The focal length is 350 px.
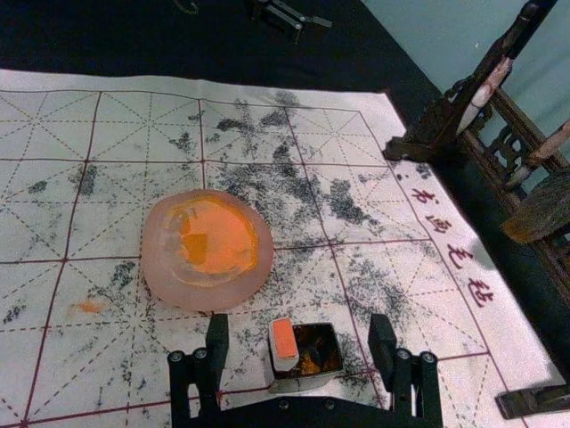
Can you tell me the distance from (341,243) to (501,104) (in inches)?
7.15

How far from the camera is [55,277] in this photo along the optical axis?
0.232 m

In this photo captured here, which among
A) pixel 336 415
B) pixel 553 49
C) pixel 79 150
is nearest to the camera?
pixel 336 415

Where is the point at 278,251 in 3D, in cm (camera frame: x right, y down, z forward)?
(-0.4, 2.9, 28.1)

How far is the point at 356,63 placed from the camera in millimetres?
522

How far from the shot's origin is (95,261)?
24.5cm

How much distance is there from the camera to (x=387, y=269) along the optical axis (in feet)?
0.945

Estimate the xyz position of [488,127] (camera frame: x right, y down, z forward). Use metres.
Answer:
(0.228, -0.097, 0.386)

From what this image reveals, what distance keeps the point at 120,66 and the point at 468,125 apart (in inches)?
14.95

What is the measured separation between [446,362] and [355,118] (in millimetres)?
288

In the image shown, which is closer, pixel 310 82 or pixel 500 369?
pixel 500 369

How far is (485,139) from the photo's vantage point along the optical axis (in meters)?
0.397

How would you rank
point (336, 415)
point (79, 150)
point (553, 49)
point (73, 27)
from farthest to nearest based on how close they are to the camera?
point (73, 27) → point (553, 49) → point (79, 150) → point (336, 415)

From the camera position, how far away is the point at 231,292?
238mm

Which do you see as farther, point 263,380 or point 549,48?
point 549,48

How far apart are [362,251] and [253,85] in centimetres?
25.4

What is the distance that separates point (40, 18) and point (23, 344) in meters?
0.424

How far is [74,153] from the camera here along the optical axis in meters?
0.304

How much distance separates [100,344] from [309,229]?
174 millimetres

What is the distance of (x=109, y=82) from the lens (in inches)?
14.77

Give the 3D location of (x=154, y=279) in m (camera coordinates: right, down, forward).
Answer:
(-0.086, 0.044, 0.234)

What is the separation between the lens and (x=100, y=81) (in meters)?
0.373

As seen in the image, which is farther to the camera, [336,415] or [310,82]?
[310,82]
